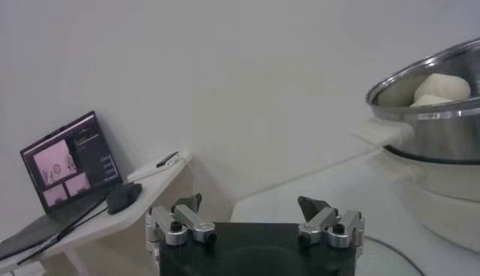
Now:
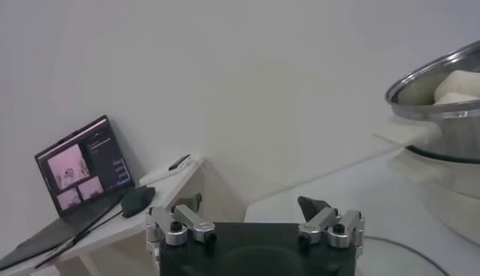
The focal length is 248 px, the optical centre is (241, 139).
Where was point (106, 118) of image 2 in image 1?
[93, 114]
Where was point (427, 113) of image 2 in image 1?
[403, 114]
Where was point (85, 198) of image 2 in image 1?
[71, 194]
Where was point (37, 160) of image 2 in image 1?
[23, 156]
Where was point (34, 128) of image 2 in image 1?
[19, 123]
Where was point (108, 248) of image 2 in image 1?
[95, 245]
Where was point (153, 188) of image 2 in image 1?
[140, 185]
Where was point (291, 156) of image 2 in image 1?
[278, 154]
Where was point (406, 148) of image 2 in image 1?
[384, 147]
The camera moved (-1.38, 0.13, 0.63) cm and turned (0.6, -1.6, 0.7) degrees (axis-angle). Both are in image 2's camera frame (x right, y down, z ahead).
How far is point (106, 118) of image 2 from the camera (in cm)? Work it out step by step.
Same point in image 1: (93, 114)
Lens distortion: small
Corrected for the turn = (93, 114) rotated by (-0.6, 1.6, -0.7) degrees = (102, 119)
Disparity in x = 102 - 106 = -4 px, too small to triangulate
Depth ≈ 78.5 cm
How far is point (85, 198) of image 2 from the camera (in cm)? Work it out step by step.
Same point in image 1: (71, 194)
Lens distortion: small
Corrected for the turn = (71, 194) rotated by (-0.6, 1.6, -0.7) degrees = (81, 198)
Disparity in x = 81 - 85 = -4 px, too small to triangulate
Depth ≈ 84.0 cm
